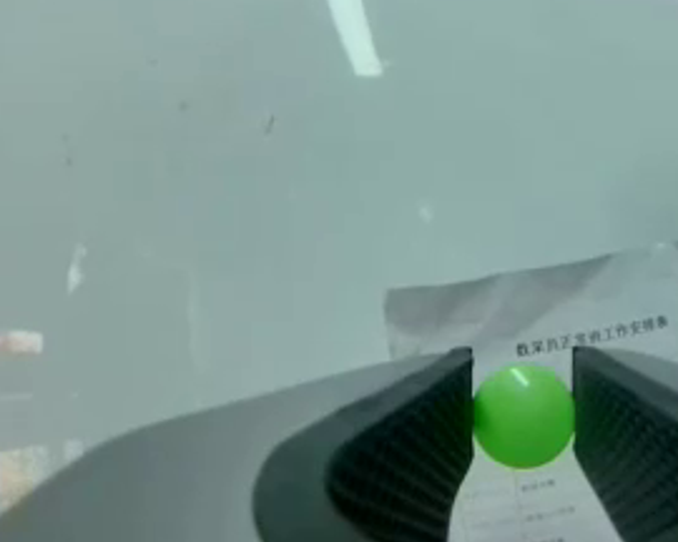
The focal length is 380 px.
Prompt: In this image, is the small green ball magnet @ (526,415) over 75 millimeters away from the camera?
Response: Yes

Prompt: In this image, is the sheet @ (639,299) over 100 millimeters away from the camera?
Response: Yes

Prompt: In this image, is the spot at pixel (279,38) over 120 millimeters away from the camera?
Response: Yes

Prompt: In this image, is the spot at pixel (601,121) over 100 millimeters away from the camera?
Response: Yes

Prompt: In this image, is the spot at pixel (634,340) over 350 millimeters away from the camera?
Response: No

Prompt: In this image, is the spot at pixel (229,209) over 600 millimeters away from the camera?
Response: No

